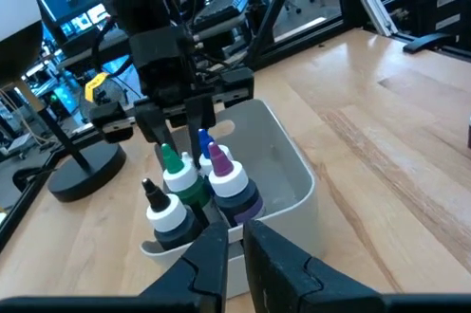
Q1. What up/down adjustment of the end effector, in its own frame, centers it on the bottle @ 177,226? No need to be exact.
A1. Down 6 cm.

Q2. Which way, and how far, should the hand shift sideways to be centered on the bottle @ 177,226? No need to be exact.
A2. Left 3 cm.

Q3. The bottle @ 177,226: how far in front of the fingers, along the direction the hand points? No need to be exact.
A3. Approximately 11 cm.

